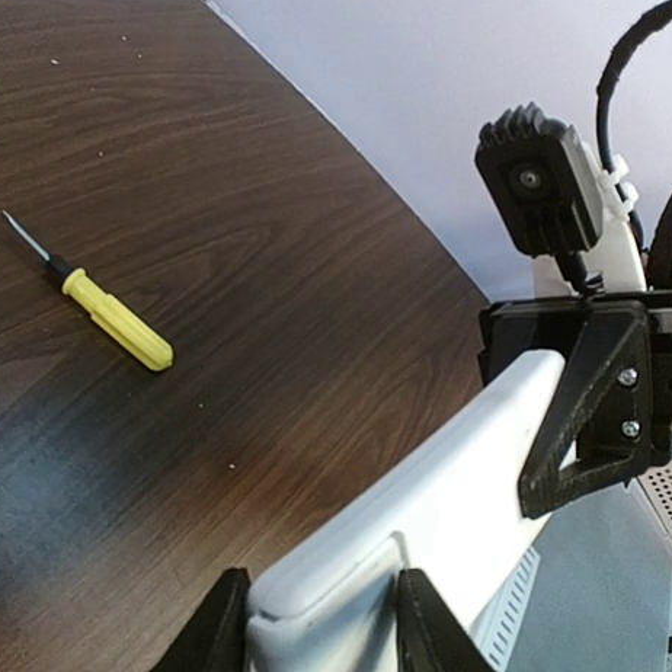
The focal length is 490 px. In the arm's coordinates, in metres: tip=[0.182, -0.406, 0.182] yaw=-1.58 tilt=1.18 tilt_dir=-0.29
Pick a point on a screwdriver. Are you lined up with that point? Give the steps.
Screwdriver: at (109, 314)
Going straight down, the gripper lands at: (322, 590)
Error right in the image ≈ -0.048 m
Error up in the image ≈ 0.162 m
Image right, in the arm's axes = (cos(yaw), sin(yaw)) = (cos(-1.58), sin(-1.58)) = (-0.009, -1.000)
Image up, in the arm's axes = (-sin(yaw), cos(yaw)) = (1.000, -0.009)
Move = error right × image right + error up × image up = -0.048 × (-0.009, -1.000) + 0.162 × (1.000, -0.009) = (0.162, 0.047) m
New position = tip + move = (0.182, -0.406) + (0.162, 0.047) = (0.344, -0.359) m
Length of the move = √(0.162² + 0.047²) = 0.169 m
Lined up (within 0.02 m)? 0.169 ≥ 0.02, so no
